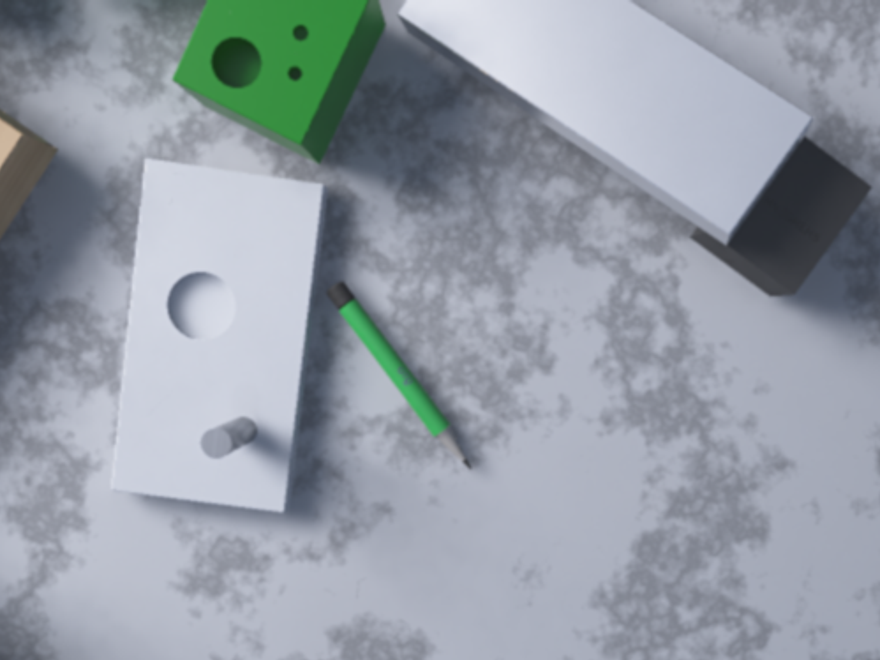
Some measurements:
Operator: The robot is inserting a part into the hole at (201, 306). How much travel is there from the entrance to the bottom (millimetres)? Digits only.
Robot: 5
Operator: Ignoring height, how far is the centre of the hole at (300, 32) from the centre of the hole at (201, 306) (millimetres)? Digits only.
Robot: 111
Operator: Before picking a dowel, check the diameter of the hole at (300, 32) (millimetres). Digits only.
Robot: 6
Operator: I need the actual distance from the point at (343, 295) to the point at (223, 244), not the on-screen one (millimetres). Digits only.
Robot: 53
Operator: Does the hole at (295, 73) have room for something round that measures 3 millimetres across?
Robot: Yes
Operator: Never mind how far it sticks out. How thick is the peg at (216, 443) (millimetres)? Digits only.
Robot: 12
